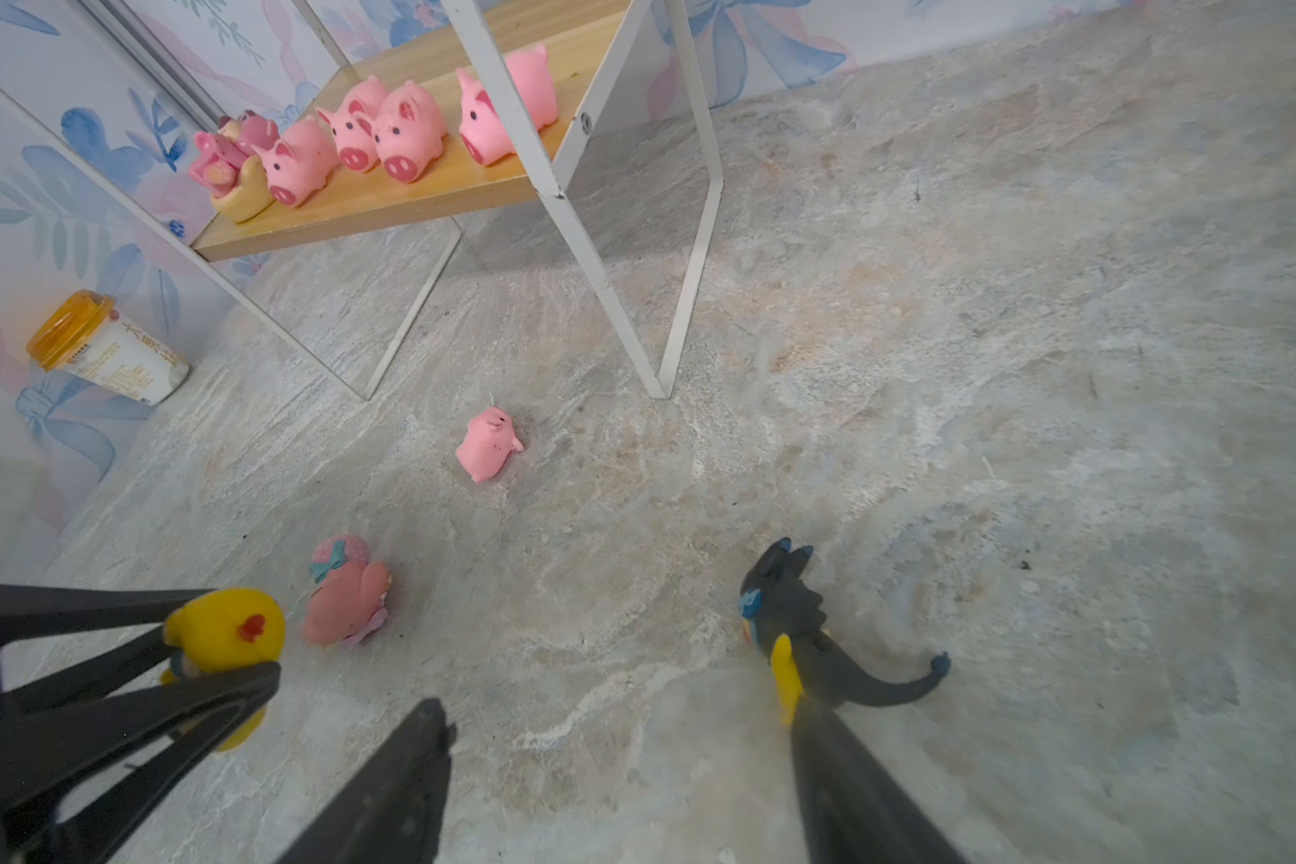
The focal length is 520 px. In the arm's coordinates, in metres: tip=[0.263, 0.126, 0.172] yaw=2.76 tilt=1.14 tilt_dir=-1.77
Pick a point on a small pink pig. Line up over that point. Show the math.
Small pink pig: at (485, 137)
Going straight down, the gripper lands at: (773, 799)
Offset right in the image ~ -0.060 m
Offset up in the image ~ 0.209 m
Image right, in the arm's axes = (cos(yaw), sin(yaw)) = (cos(2.76), sin(2.76)) = (-0.928, 0.372)
Image up, in the arm's axes = (-sin(yaw), cos(yaw)) = (-0.372, -0.928)
Move = offset right * image right + offset up * image up = -0.060 * (-0.928, 0.372) + 0.209 * (-0.372, -0.928) = (-0.022, -0.216) m
Target = tip + move = (0.263, 0.126) + (-0.022, -0.216) = (0.241, -0.090) m
Distance to move = sqrt((-0.022)**2 + (-0.216)**2) = 0.217 m
Lined up before the move (within 0.02 m)? 0.217 >= 0.02, so no
